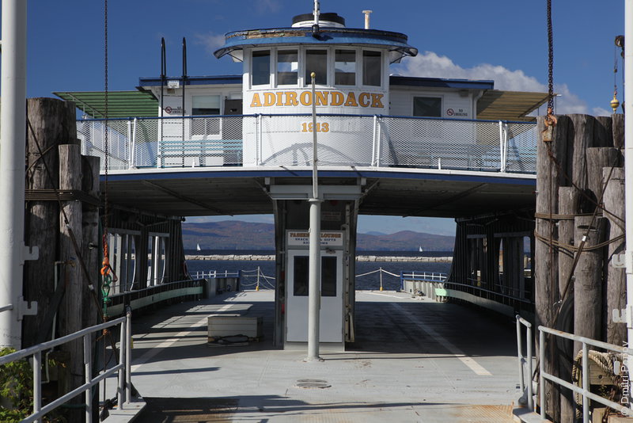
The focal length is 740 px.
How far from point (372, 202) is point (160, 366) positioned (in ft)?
34.7

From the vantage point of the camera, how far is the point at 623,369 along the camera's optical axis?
27.9 ft

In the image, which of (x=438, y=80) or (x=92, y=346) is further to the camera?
(x=438, y=80)

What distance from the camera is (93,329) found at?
26.5ft

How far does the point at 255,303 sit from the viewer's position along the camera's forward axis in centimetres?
3102

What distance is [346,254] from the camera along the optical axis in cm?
1736

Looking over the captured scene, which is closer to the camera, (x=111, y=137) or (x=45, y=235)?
(x=45, y=235)

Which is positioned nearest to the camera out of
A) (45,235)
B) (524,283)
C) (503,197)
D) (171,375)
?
(45,235)

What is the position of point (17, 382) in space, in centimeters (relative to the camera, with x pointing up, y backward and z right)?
(-164, -714, -288)

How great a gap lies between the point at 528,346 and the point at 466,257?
22.8m

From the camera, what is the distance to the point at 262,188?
1695 centimetres

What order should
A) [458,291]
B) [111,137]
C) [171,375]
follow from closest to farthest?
[171,375], [111,137], [458,291]

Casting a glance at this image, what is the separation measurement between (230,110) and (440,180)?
6825mm

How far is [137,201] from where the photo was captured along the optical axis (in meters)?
22.8

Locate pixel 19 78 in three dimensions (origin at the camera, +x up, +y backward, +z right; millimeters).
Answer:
(1333, -7484, -2989)

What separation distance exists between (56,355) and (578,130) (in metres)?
7.07

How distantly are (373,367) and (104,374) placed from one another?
7491 millimetres

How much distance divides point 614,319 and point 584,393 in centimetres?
116

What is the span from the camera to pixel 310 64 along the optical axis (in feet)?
57.7

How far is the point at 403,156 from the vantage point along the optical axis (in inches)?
635

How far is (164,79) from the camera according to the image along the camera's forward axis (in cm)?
1992

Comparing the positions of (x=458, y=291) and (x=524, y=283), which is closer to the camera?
(x=524, y=283)

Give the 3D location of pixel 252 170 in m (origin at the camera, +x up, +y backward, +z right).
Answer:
(0.88, -15.99, -1.39)
